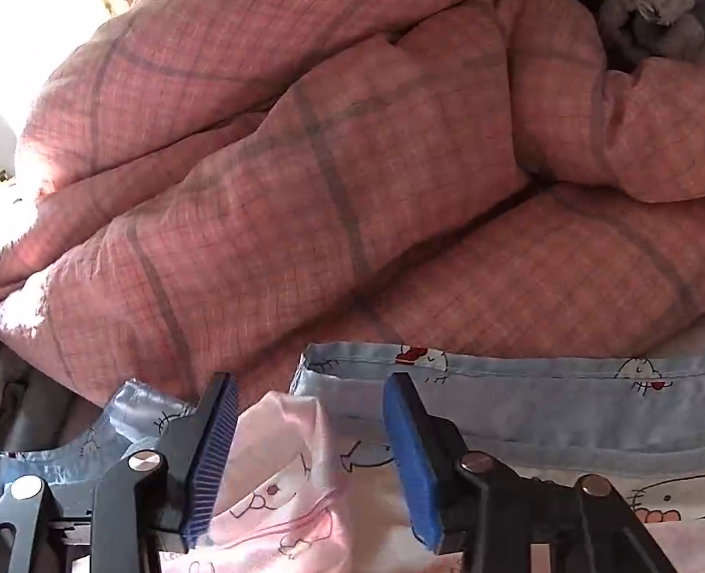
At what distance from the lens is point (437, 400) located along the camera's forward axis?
0.157m

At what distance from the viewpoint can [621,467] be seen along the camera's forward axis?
130 mm

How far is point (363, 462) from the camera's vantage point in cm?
16.1

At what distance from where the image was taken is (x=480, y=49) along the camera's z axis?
0.164m

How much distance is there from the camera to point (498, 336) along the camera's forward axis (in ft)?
0.558

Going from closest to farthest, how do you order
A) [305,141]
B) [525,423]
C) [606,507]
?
[606,507]
[525,423]
[305,141]

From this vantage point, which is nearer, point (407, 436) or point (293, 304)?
point (407, 436)

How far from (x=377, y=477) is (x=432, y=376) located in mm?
47

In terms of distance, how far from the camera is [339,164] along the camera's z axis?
17.5 centimetres

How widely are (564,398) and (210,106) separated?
0.749 feet

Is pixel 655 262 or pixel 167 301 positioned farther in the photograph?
pixel 167 301

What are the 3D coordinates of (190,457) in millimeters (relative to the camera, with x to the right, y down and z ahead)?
(-32, 35, 74)

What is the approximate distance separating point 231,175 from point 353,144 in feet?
0.193

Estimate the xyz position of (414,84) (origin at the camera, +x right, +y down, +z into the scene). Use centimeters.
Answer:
(2.9, -8.9, 16.7)

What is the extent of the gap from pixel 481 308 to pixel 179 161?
0.186 meters

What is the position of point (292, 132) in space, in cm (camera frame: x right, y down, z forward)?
(-2.6, -7.0, 17.7)

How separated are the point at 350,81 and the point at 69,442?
1.235 feet

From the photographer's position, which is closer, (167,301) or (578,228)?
(578,228)

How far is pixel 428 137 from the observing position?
0.561ft

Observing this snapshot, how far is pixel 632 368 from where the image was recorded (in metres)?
0.150

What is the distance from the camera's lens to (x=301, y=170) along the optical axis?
0.579 ft

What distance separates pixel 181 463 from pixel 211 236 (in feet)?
0.440

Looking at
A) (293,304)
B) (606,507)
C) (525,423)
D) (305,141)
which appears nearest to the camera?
(606,507)
